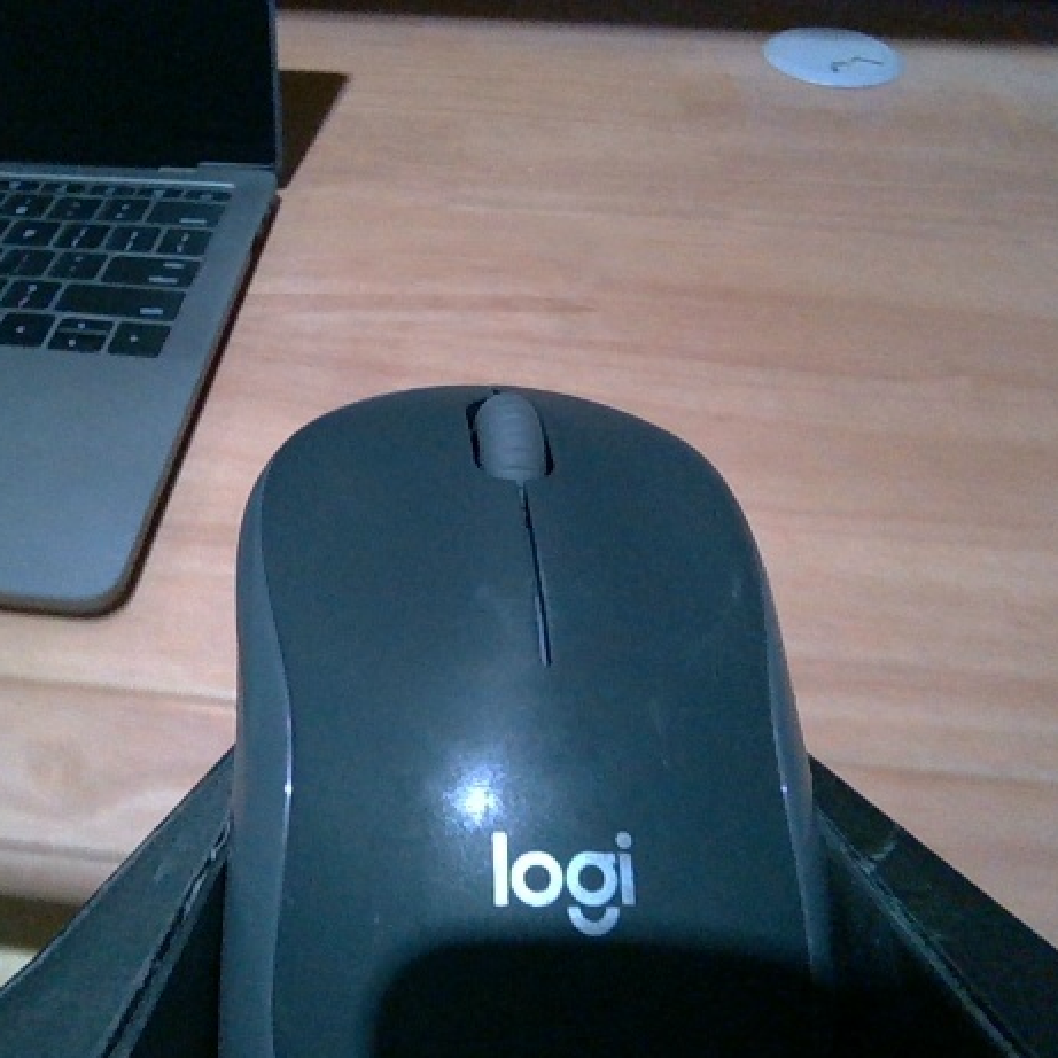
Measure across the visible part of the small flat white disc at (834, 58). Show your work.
Physical span ≈ 6.8 cm
Endpoints: (765, 58), (900, 58)
Apparent span = 900 − 765 = 135 px
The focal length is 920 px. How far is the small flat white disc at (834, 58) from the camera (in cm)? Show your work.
Distance from the camera = focal length × physical span ÷ apparent span = 920 × 6.8 ÷ 135 = 46.3 cm
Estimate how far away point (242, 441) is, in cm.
26.8
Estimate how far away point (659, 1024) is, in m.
0.068
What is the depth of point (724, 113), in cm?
40.4
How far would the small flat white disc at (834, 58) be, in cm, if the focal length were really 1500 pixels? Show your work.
Distance from the camera = focal length × physical span ÷ apparent span = 1500 × 6.8 ÷ 135 = 75.6 cm
